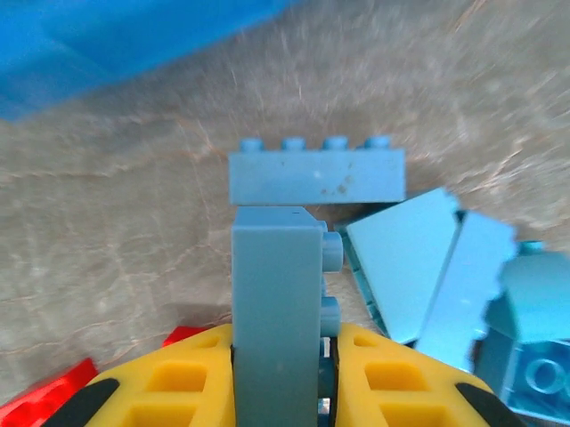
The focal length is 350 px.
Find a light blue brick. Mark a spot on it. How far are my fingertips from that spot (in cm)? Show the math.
Where the fingertips would meet: pixel (285, 343), depth ≈ 9.4 cm
Light blue brick: pixel (484, 245), depth ≈ 12.6 cm
Forward = object depth - fingertip depth = 12.6 - 9.4 = 3.2 cm
Right of the fingertips ≈ 7.3 cm
Down from the fingertips ≈ -2.4 cm
Total distance = sqrt(forward^2 + right^2 + down^2) = sqrt(3.2^2 + 7.3^2 + (-2.4)^2) = 8.3 cm
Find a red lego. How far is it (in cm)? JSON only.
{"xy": [30, 408], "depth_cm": 13.7}
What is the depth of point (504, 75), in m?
0.157
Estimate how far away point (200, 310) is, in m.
0.157
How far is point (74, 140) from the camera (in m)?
0.157
